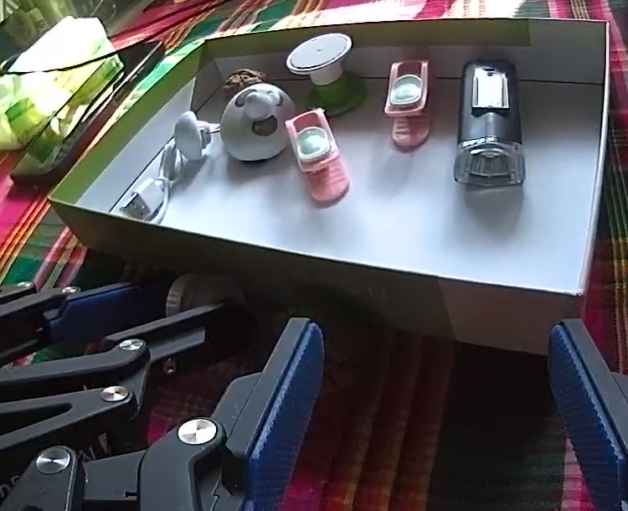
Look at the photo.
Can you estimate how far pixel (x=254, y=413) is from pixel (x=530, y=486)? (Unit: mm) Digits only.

81

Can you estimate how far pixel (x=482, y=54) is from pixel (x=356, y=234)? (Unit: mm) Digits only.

110

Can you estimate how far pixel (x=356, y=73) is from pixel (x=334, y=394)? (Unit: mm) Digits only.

177

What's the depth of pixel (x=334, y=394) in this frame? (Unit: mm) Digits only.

162

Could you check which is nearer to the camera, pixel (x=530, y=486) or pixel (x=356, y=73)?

pixel (x=530, y=486)

